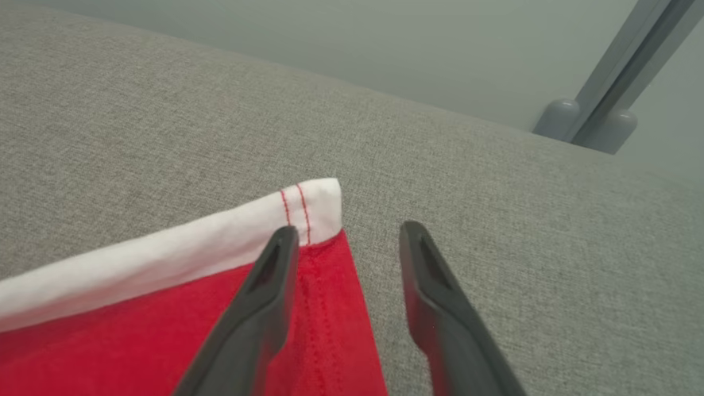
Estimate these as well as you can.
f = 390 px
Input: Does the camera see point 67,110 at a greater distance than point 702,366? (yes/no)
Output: yes
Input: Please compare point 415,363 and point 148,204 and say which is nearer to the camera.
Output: point 415,363
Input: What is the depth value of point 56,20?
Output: 250 mm
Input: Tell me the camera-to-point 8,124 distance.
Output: 181 mm
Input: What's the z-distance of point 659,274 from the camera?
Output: 171 mm
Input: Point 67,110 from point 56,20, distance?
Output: 107 mm
